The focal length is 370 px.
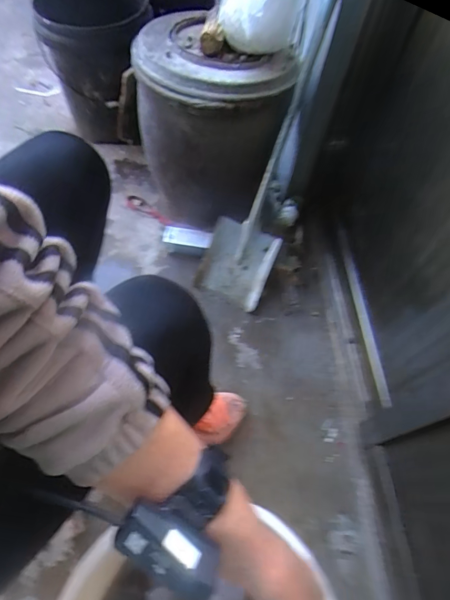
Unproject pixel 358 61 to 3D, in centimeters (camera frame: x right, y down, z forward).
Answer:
(22.6, -40.4, 62.0)

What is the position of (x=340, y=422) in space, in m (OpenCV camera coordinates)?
(0.217, 0.229, 0.706)

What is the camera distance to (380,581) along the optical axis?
1.935 ft

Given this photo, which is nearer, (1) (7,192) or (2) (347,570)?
(1) (7,192)

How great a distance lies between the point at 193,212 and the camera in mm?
828

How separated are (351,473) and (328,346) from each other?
0.770 ft

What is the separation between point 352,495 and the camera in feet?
2.16

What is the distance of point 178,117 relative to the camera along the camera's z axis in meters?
0.63

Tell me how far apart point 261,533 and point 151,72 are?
0.66 metres

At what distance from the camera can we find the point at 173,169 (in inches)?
29.55

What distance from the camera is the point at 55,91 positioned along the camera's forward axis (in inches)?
51.75

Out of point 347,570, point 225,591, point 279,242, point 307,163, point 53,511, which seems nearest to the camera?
point 53,511

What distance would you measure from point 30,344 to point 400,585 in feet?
2.21

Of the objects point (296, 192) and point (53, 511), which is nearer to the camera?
point (53, 511)

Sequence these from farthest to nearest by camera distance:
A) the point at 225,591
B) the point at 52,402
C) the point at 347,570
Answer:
the point at 347,570 → the point at 225,591 → the point at 52,402

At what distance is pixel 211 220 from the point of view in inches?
32.60

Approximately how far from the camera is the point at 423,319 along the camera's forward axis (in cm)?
54.7

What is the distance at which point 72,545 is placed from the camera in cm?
59.4

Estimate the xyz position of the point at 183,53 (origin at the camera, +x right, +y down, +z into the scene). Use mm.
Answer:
(-72, -426, 628)

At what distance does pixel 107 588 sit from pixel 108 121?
1.04m

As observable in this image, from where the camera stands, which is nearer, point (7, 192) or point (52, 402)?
point (7, 192)

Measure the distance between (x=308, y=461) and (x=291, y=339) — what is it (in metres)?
0.23

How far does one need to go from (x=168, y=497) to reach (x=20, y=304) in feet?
0.56
